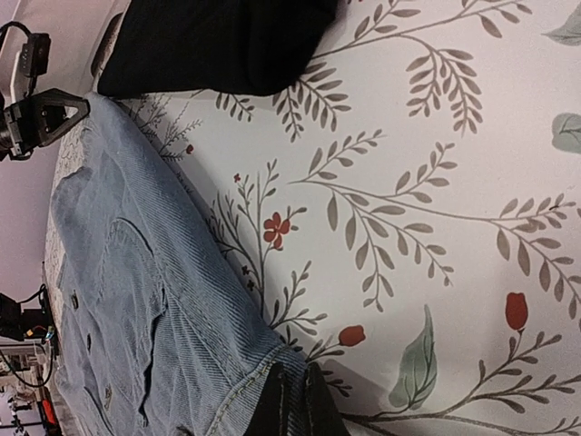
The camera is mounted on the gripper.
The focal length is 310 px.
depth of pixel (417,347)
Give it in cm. about 7.8 centimeters
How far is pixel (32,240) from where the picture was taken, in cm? about 62.8 centimeters
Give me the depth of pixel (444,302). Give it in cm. about 7.5 centimeters
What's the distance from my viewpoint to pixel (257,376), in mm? about 102 millimeters
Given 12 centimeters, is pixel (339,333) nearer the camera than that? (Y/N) Y
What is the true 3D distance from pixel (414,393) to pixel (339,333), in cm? about 3.1 centimeters
